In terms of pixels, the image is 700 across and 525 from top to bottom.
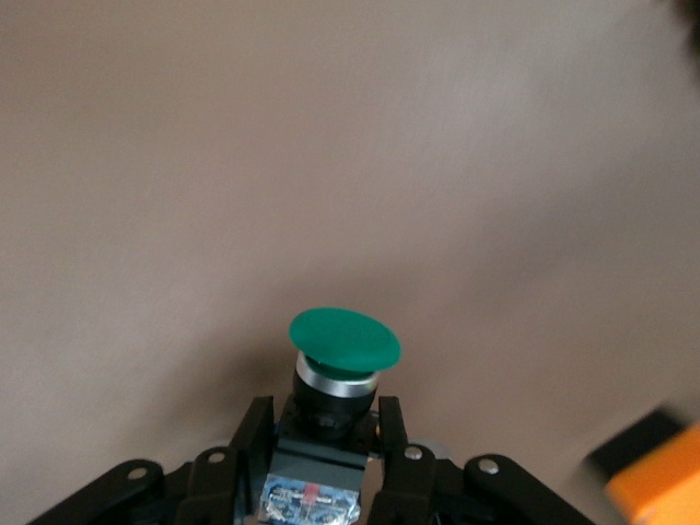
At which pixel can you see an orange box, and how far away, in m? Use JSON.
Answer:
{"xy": [657, 482], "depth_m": 0.269}

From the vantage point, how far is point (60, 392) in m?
0.34

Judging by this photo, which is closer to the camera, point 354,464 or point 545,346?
point 354,464

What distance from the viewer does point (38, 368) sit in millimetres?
337

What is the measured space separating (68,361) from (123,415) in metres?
0.06

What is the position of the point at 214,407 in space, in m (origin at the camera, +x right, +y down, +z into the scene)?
(-0.109, 0.113, 0.333)

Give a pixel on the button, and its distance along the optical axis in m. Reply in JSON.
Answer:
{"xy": [342, 348], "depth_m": 0.139}

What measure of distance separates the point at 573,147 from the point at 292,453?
0.27 meters

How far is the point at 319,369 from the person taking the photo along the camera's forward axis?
0.457 feet

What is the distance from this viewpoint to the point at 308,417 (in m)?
0.14

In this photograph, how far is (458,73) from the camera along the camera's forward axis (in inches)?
11.44

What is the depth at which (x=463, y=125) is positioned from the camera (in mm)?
295

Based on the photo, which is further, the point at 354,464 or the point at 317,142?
the point at 317,142

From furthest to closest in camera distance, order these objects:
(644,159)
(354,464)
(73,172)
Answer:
1. (73,172)
2. (644,159)
3. (354,464)

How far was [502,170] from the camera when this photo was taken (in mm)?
298

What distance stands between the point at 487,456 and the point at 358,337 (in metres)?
0.06

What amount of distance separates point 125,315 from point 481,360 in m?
0.28

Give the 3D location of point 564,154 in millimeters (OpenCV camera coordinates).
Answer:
(148, -77, 294)

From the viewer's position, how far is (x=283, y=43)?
295 mm
